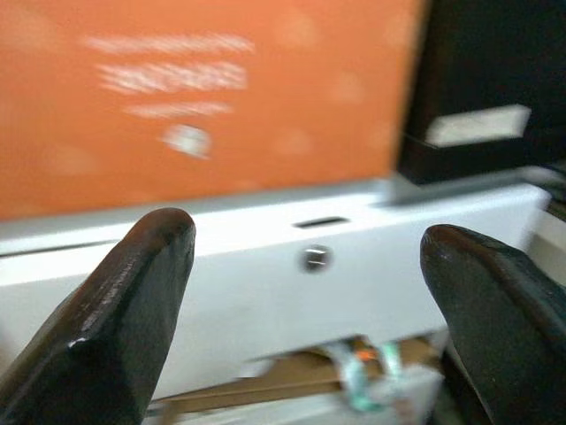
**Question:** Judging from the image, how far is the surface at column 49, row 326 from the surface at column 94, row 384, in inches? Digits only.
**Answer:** 0.5

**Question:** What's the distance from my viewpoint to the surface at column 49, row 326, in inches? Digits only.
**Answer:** 2.3

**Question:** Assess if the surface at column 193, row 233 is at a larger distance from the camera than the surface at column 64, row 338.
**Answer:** yes

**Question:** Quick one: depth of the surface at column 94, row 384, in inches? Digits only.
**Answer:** 2.3

